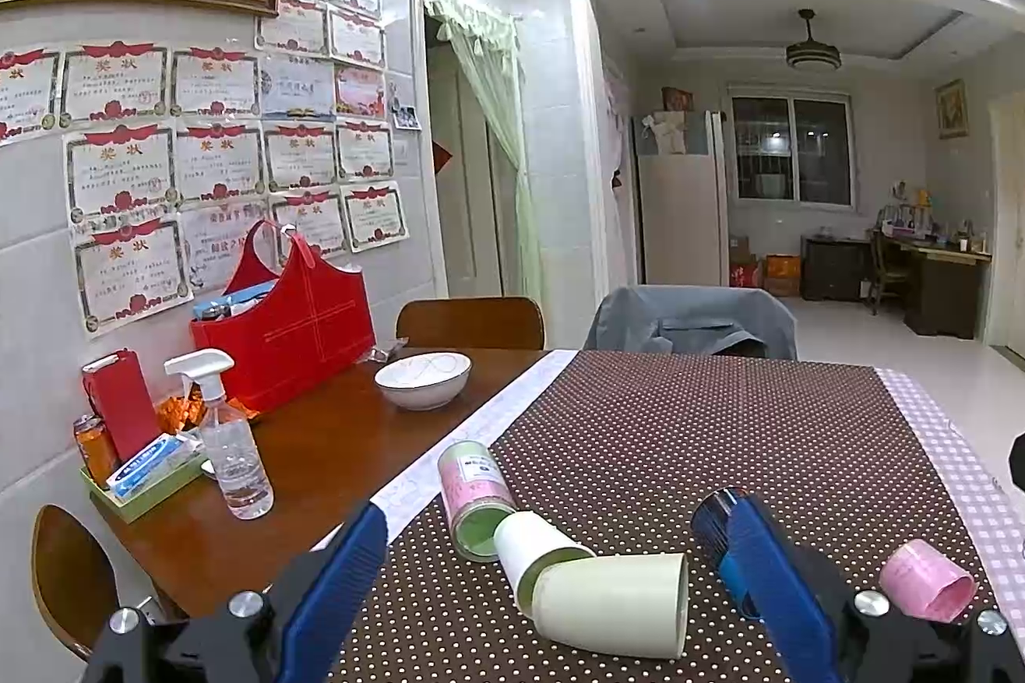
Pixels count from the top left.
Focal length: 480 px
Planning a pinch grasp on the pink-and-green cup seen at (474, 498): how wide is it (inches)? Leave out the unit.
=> 2.5
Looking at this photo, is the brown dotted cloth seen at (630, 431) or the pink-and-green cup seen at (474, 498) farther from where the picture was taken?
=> brown dotted cloth
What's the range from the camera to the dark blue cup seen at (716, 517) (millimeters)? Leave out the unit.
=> 397
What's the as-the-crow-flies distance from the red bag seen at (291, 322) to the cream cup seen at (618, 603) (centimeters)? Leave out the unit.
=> 86.7
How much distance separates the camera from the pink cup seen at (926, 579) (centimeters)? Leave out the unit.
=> 26.1
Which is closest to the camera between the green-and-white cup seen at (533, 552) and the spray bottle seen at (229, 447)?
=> green-and-white cup
